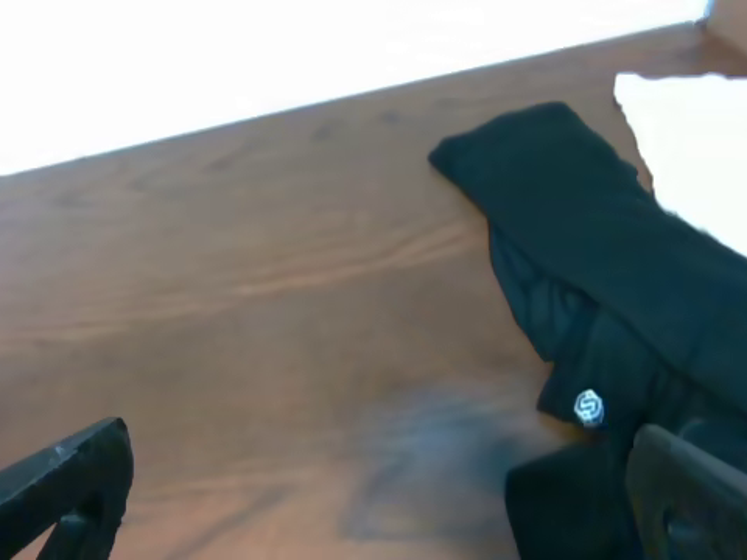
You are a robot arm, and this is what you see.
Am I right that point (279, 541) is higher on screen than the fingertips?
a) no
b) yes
a)
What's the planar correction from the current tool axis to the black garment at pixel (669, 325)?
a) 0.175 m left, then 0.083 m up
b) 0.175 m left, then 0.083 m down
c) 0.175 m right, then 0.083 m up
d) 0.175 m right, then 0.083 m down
d)
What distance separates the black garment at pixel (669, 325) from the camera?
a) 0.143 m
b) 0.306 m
b)
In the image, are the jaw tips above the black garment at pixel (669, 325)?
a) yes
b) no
b)
